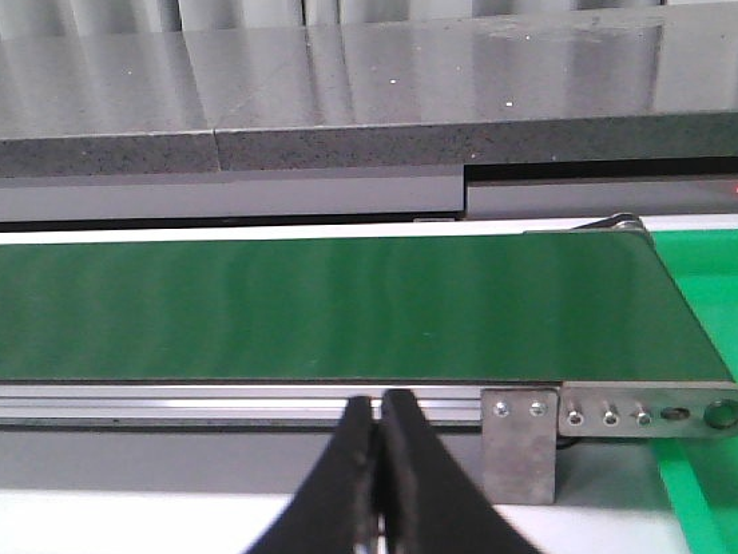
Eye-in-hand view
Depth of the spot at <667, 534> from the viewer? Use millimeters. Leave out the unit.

305

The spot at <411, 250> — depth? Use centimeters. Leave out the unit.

41.2

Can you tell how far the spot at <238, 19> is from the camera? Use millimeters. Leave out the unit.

1236

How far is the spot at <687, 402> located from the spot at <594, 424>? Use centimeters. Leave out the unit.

4.0

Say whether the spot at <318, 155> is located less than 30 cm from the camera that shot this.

nope

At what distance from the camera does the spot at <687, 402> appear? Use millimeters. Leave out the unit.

285

